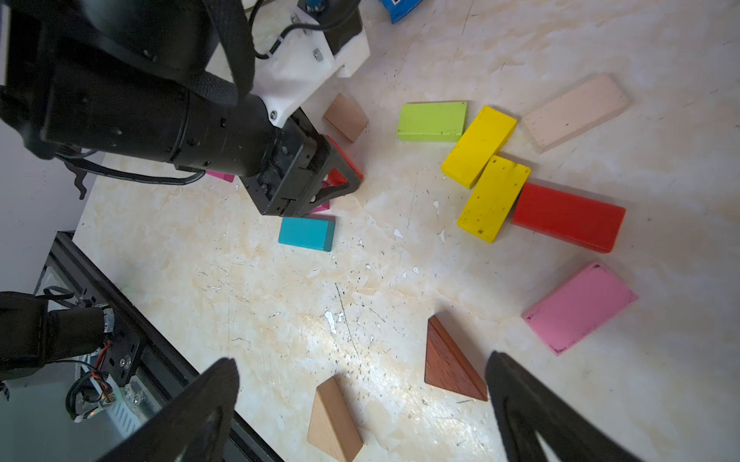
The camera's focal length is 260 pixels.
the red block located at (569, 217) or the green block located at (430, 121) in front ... the red block
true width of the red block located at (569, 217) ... 3 centimeters
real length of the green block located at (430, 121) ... 6 centimeters
